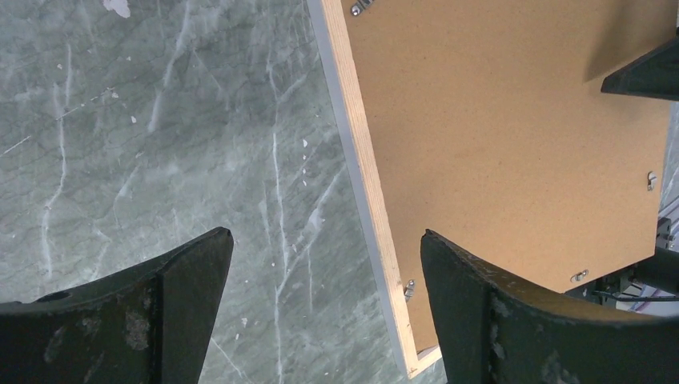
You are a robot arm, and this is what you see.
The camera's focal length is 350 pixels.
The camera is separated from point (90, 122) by 195 mm.
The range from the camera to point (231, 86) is 226 mm.
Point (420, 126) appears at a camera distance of 270 mm.
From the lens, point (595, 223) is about 354 mm away.
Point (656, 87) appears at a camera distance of 257 mm.
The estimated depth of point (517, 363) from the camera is 69 mm.
